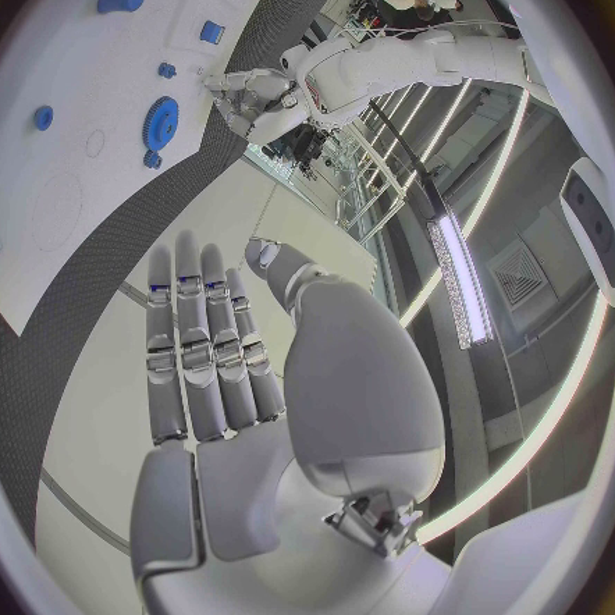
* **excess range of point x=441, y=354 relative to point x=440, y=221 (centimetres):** 118.3
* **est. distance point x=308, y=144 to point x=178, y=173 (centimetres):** 158.7
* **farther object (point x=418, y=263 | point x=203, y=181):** point x=418, y=263
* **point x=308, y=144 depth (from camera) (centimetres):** 146.3
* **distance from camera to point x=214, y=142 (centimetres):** 33.7
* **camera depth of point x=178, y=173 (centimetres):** 26.2
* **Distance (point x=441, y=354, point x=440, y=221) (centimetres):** 167.7
